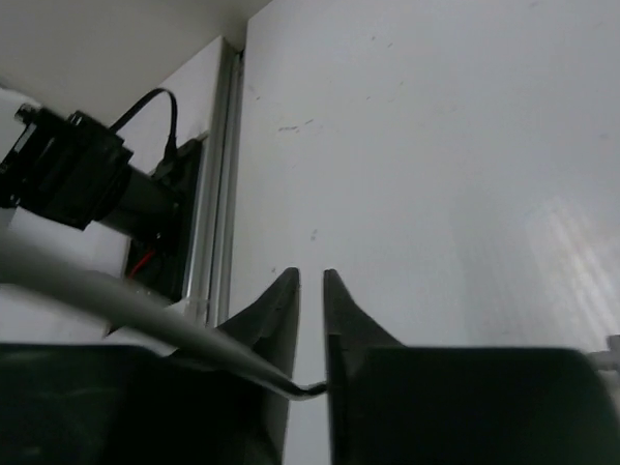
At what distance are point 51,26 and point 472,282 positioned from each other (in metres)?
0.62

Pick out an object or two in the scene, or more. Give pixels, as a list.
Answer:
- cable (140, 307)

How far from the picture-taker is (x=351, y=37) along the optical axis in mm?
377

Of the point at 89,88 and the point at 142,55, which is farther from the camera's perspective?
the point at 89,88

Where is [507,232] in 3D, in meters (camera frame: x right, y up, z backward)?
(0.102, 0.000, -0.206)

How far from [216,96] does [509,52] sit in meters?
0.34

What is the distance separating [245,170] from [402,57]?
172 mm

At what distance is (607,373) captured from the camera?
0.16 metres

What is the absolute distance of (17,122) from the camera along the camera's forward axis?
30.3cm

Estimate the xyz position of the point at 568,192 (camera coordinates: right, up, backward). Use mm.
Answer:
(128, 20, -195)

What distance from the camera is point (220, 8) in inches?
21.14

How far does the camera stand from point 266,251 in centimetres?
31.9

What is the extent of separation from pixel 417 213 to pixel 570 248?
86 millimetres

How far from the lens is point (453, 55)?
0.933 ft

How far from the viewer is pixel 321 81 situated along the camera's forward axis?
37.5cm

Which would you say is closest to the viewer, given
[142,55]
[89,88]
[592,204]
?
[592,204]

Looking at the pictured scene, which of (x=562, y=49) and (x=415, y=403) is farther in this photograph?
(x=562, y=49)

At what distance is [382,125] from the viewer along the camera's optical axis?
11.75 inches
